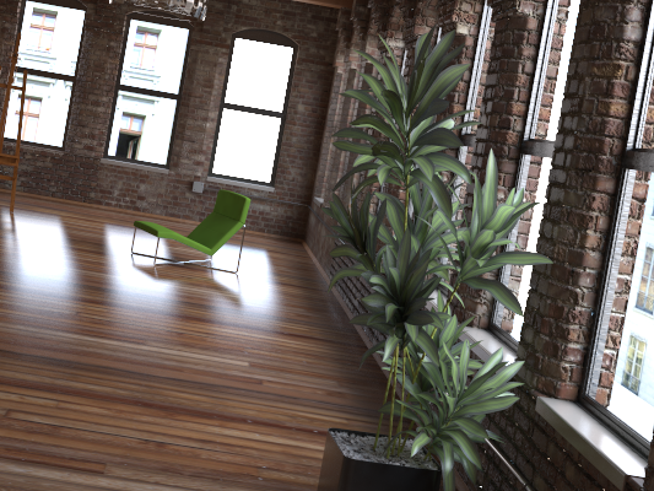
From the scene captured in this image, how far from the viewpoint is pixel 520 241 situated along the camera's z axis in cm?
569

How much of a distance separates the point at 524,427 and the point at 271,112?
35.9 ft

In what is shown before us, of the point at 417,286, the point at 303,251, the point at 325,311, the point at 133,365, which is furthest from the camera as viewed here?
the point at 303,251

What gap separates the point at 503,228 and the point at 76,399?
101 inches

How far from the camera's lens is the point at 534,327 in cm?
472

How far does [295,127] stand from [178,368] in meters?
8.69

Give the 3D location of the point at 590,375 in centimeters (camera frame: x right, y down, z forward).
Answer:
(105, 51, 449)

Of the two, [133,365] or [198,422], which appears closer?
[198,422]

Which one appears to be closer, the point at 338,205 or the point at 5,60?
the point at 338,205

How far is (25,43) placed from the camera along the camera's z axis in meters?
14.8

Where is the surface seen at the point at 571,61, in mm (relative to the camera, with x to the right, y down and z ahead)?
(1063, -800, 4747)

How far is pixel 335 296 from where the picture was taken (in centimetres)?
1083

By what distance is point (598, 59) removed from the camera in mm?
4495

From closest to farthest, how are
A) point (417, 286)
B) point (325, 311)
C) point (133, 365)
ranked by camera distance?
point (417, 286) < point (133, 365) < point (325, 311)

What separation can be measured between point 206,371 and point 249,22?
8.87 metres

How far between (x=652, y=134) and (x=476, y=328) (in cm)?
198

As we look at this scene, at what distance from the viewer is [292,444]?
5.64 meters

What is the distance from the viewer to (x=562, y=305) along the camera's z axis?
4.57 meters

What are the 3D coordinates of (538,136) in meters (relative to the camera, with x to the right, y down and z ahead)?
(1.11, -0.57, 5.75)

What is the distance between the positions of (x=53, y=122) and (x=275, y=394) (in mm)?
9392

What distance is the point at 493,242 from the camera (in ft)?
14.0

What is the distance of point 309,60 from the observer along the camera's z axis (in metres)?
15.0

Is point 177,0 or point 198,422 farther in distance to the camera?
point 177,0
